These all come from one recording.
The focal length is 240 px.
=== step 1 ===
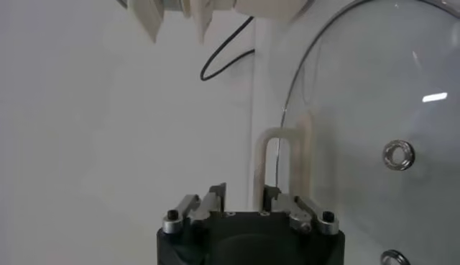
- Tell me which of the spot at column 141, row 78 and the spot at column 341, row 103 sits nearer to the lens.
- The spot at column 341, row 103.
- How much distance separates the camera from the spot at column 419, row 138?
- 13.9 centimeters.
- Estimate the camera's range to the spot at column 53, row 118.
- 56.2 centimeters.
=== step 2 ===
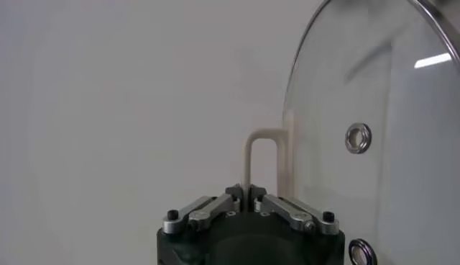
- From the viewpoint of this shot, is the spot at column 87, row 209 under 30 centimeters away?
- No.
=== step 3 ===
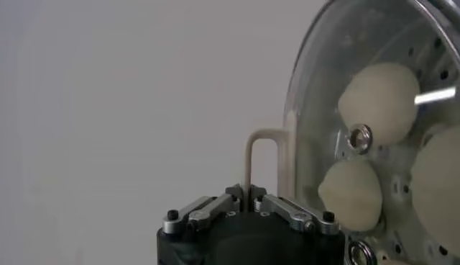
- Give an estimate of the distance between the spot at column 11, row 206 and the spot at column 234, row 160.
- 51.8 centimeters.
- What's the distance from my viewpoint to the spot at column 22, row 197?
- 53.6 centimeters.
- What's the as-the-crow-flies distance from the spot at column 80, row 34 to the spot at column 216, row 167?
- 45.1 centimeters.
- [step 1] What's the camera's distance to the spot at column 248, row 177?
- 61.4 centimeters.
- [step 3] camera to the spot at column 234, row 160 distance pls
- 54.9 centimeters.
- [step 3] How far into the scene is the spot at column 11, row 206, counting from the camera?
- 53.4 centimeters.
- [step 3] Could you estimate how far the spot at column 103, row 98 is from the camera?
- 54.6 centimeters.
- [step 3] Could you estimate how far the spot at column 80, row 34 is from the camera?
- 55.5 centimeters.
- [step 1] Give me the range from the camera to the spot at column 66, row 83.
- 56.3 centimeters.
